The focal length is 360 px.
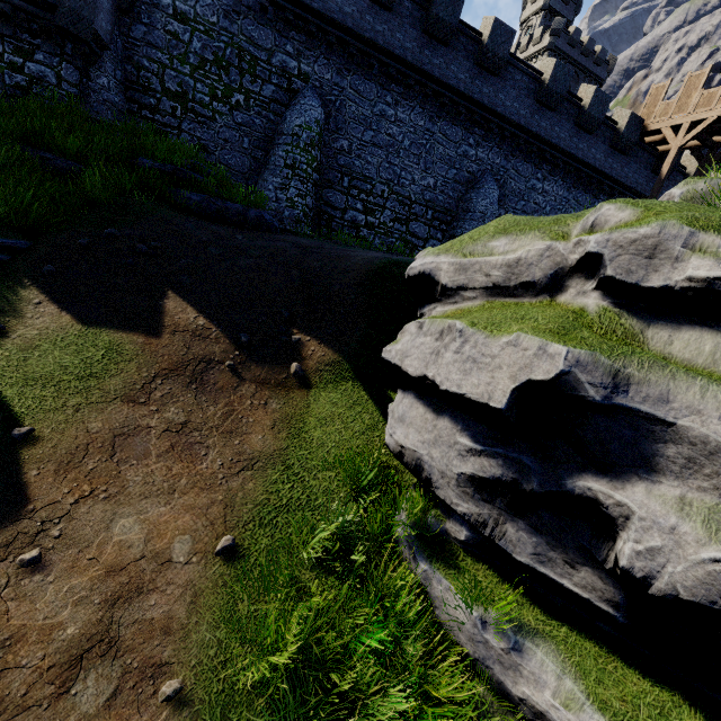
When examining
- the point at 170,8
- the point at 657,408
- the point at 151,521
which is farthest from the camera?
the point at 170,8

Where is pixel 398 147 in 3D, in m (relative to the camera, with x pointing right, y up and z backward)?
(1.91, 10.83, -18.28)

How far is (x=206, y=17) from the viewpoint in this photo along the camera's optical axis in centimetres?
1445

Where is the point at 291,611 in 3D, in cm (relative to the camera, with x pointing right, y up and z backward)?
(-82, -298, -428)

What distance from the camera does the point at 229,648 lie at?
13.2 feet

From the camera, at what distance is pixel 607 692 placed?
12.2 ft

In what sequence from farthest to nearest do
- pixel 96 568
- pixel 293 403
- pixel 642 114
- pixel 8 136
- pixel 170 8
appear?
pixel 642 114
pixel 170 8
pixel 8 136
pixel 293 403
pixel 96 568

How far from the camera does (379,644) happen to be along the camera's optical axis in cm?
468

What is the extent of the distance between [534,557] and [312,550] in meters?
3.00

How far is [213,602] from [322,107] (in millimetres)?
19156

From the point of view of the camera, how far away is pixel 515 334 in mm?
3750

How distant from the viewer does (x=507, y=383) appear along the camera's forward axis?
3.76m

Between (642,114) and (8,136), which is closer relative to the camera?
(8,136)

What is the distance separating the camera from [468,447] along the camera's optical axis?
14.6 ft

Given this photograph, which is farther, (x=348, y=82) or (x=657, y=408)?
(x=348, y=82)

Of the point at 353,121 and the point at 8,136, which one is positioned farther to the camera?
the point at 353,121

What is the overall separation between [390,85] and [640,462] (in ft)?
64.6

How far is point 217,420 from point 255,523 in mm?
2037

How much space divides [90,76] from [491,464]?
1842 centimetres

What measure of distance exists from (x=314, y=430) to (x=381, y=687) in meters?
3.99

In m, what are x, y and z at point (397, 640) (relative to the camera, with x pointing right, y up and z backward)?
(0.46, -3.49, -4.50)

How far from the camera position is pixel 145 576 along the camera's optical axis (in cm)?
424

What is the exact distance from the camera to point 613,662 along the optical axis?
12.9ft
